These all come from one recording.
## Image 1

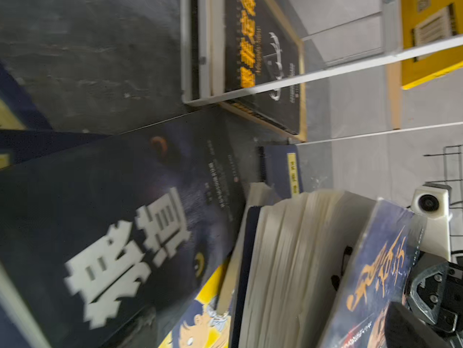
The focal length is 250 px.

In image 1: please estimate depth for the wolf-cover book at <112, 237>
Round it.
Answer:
7 inches
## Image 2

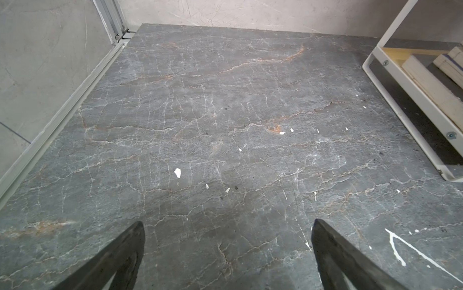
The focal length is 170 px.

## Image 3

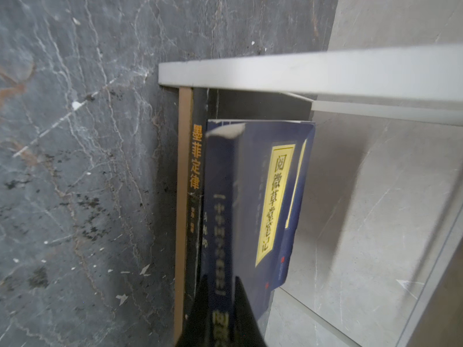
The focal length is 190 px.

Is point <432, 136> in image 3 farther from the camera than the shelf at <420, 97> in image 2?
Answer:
Yes
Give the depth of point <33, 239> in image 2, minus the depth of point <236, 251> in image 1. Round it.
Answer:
-6 inches
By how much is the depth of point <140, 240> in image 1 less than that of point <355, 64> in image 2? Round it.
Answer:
5 inches
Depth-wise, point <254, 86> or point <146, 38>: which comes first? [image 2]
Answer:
Point <254, 86>
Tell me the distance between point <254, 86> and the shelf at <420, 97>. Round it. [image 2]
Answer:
8 inches
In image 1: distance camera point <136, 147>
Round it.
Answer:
7 inches
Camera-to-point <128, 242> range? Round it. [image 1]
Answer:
7 inches
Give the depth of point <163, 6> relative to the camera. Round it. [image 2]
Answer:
14 inches
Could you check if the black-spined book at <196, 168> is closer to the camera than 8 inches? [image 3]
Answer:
Yes
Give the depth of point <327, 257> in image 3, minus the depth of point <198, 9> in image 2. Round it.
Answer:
3 inches
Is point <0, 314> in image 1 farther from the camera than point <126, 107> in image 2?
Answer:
No
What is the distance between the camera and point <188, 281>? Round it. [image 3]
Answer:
6 inches
